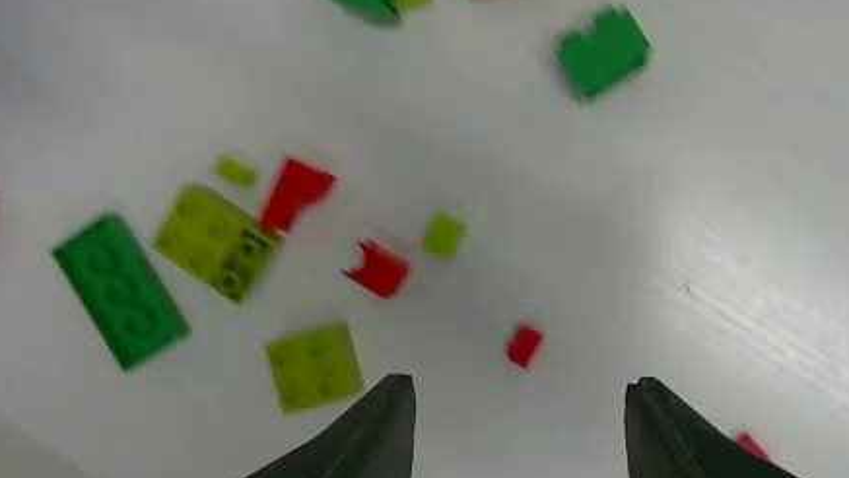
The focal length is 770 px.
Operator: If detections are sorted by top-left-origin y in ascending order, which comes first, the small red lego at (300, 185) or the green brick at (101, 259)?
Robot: the small red lego
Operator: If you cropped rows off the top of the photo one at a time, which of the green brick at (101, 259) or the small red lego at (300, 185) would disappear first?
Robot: the small red lego
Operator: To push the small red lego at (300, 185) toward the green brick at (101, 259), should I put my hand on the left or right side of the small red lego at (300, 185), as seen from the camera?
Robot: right
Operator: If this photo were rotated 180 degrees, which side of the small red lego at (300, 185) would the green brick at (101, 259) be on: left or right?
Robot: right
